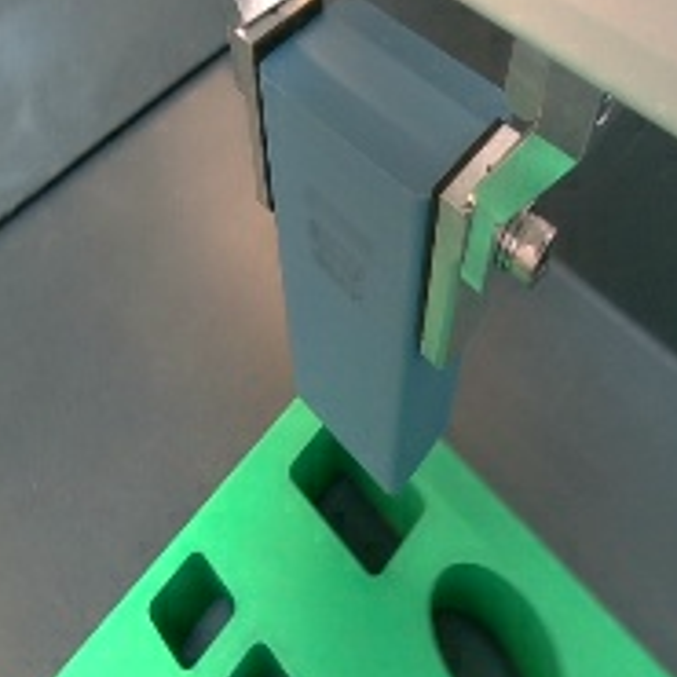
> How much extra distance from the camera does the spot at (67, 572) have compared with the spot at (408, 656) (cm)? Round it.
7
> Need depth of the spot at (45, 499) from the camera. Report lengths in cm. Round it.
29
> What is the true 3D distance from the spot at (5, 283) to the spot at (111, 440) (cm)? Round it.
12
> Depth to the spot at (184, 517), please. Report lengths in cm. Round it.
29
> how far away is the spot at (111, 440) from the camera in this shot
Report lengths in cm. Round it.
30
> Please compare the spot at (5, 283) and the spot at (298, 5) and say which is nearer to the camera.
spot at (298, 5)
